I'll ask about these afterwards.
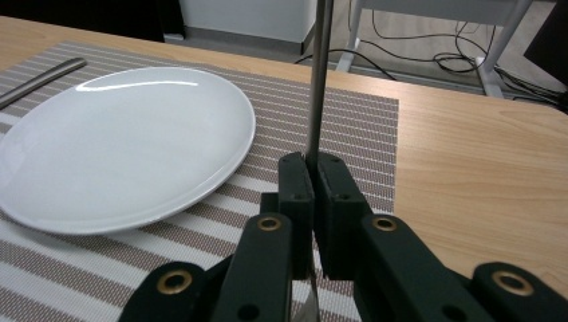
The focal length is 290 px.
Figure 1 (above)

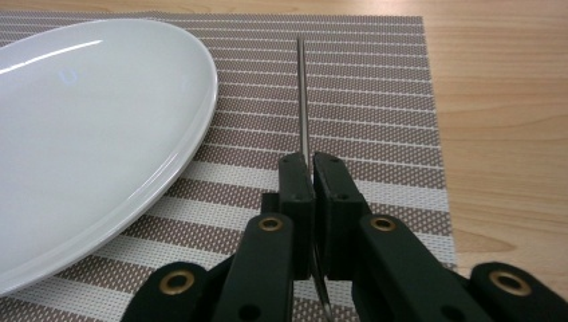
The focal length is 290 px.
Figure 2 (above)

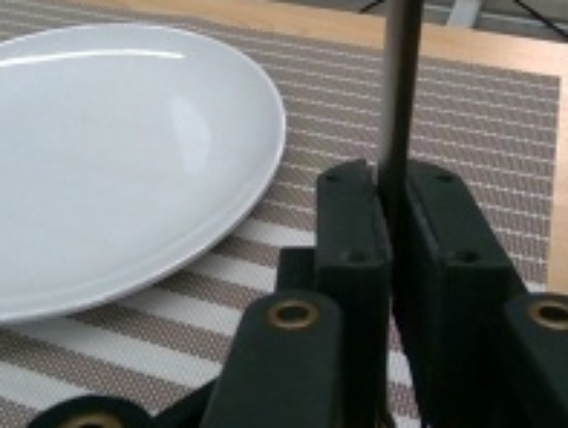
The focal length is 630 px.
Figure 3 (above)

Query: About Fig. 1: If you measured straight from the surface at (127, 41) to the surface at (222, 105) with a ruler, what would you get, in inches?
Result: 8.7
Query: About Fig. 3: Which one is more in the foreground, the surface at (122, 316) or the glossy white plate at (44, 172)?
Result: surface at (122, 316)
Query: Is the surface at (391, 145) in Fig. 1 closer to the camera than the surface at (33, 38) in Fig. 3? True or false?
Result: true
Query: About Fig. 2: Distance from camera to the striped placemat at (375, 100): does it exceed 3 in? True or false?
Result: true
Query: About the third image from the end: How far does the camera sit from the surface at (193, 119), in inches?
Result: 10.8
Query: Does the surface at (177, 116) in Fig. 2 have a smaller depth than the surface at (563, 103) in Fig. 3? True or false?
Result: true
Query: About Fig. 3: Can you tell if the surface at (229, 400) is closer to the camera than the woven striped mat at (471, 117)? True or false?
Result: true
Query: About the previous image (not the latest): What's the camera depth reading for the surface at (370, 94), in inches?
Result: 6.8
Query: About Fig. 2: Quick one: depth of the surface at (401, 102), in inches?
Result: 6.5
